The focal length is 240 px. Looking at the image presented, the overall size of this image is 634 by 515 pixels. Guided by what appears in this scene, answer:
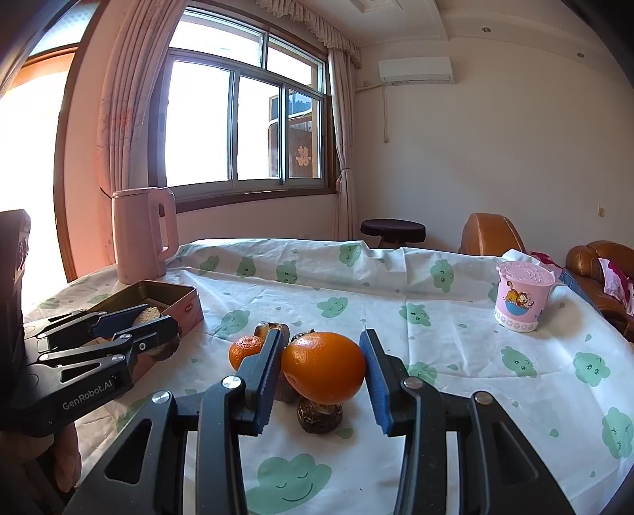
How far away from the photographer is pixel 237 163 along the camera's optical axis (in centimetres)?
147.9

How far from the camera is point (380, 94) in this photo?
205.5cm

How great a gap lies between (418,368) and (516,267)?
0.773ft

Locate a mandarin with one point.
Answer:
(247, 351)

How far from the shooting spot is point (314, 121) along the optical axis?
210.0cm

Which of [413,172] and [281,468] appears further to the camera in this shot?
[413,172]

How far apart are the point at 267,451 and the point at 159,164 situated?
1364mm

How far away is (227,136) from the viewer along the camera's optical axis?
4.504 ft

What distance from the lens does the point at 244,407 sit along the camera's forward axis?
70 mm

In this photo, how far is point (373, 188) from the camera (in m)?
2.460

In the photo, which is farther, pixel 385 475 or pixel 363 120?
pixel 363 120

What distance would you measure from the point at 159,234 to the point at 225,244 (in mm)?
169

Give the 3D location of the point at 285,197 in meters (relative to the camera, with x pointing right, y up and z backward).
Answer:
(-0.268, 0.593, -1.840)

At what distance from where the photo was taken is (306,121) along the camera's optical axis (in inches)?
79.91

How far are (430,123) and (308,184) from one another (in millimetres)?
1406

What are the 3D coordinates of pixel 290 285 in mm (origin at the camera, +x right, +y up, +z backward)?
(-53, -23, -437)

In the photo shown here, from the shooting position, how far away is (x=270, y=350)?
101mm

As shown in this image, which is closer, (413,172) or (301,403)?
(301,403)
